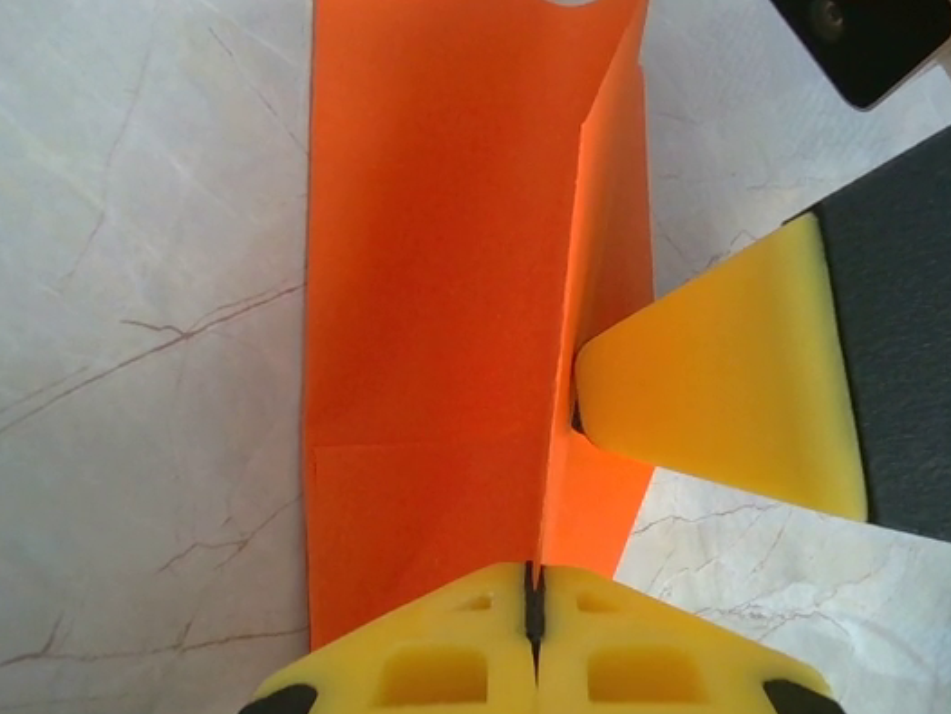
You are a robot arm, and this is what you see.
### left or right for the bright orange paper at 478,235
Left

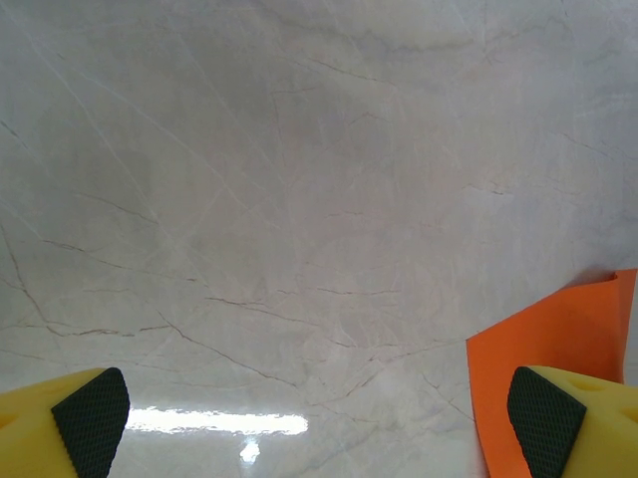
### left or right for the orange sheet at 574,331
Right

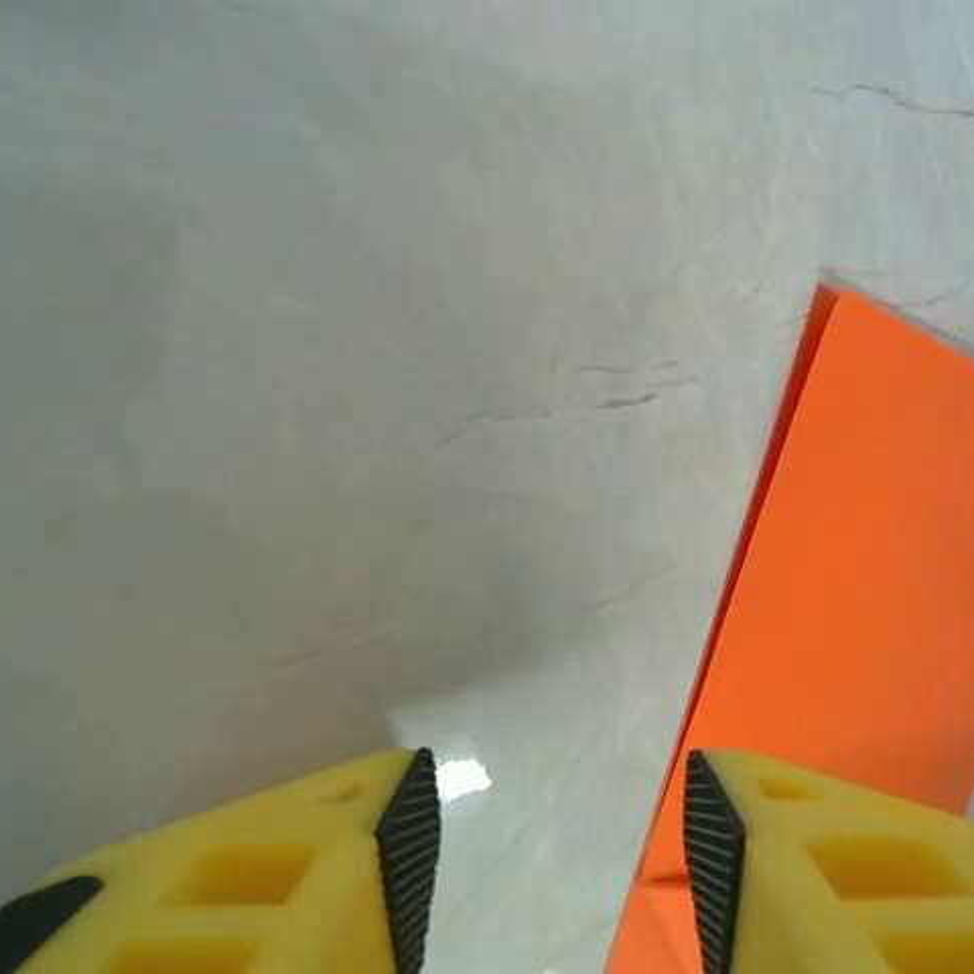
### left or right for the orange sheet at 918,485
Right

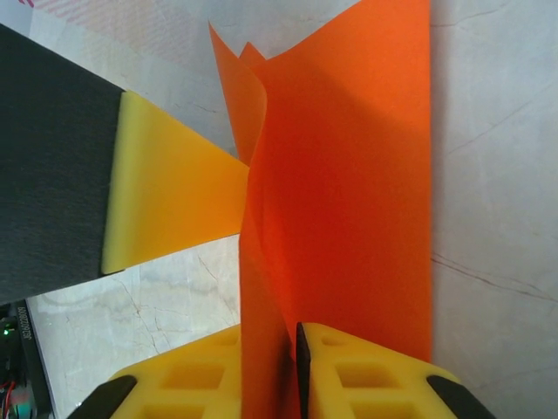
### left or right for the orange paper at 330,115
Right

